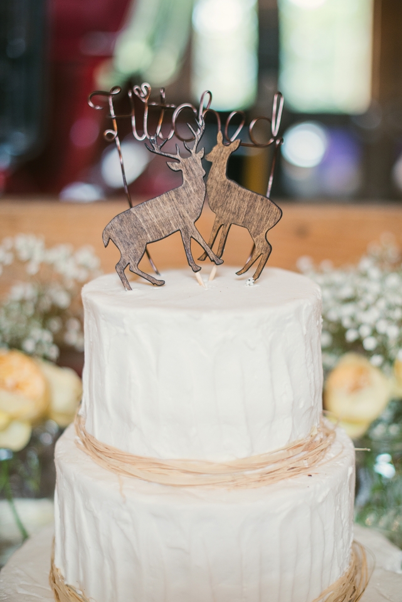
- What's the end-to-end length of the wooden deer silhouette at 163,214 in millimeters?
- 131 mm
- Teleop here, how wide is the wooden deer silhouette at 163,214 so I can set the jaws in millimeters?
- 74 mm
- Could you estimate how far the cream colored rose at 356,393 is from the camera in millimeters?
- 745 mm
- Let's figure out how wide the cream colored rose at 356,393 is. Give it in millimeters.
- 75 mm
